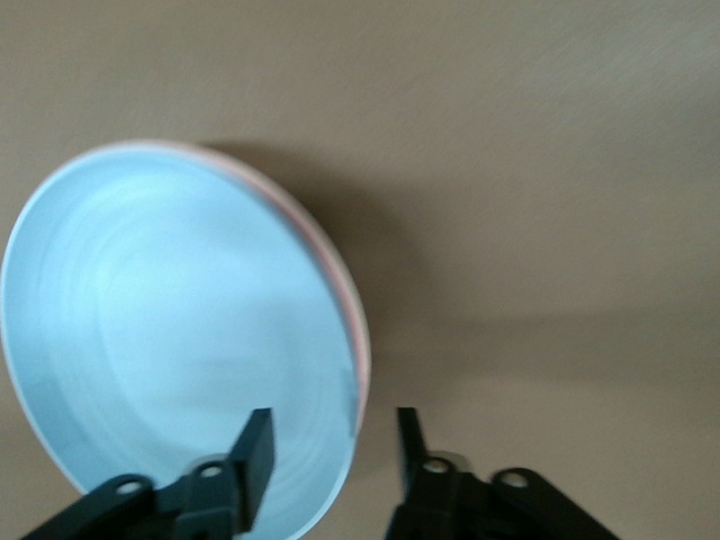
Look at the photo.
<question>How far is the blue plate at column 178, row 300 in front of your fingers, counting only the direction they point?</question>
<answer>0.056 m</answer>
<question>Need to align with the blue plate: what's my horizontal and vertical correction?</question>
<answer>Left by 0.080 m / up by 0.039 m</answer>
